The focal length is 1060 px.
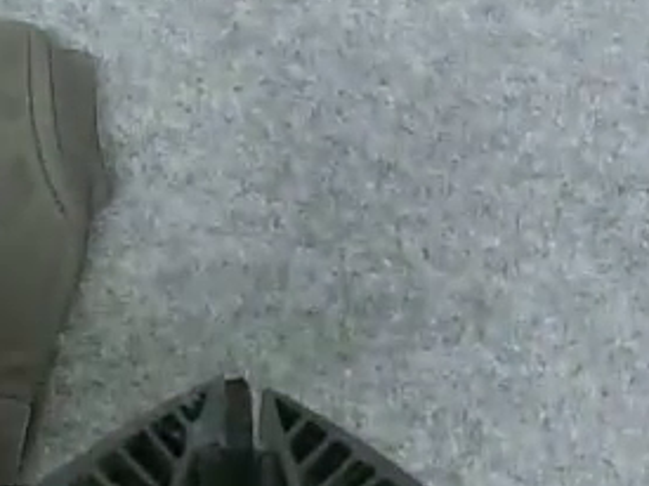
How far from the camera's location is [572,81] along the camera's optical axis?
475mm

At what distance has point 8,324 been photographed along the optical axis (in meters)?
0.344

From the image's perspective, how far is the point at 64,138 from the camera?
14.48 inches

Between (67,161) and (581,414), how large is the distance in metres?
0.225

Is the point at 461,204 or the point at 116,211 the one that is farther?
the point at 461,204

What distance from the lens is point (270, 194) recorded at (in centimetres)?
39.6

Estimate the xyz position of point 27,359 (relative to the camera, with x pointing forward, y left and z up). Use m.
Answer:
(0.344, 0.096, -0.038)

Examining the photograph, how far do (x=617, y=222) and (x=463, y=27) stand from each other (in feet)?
0.355

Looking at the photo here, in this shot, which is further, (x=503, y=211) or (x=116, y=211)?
(x=503, y=211)

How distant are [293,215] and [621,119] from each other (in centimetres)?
17.5

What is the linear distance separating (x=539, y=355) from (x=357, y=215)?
0.095 metres

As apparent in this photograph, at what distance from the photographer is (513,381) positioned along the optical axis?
421 mm

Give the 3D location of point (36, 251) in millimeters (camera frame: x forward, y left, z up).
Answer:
(354, 96, -3)

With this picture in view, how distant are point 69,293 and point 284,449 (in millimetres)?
247

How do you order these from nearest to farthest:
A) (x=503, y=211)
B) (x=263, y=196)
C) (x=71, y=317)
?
(x=71, y=317), (x=263, y=196), (x=503, y=211)

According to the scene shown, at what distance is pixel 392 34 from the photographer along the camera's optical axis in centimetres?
44.0

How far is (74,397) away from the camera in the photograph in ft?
1.140

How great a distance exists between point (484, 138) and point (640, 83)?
96mm

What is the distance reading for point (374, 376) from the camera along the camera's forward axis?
39.6 cm

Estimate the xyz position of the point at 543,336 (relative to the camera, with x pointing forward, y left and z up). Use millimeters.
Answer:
(433, -89, -38)

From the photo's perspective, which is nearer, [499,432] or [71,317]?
[71,317]

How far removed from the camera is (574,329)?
17.33 inches

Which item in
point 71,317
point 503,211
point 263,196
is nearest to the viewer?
point 71,317
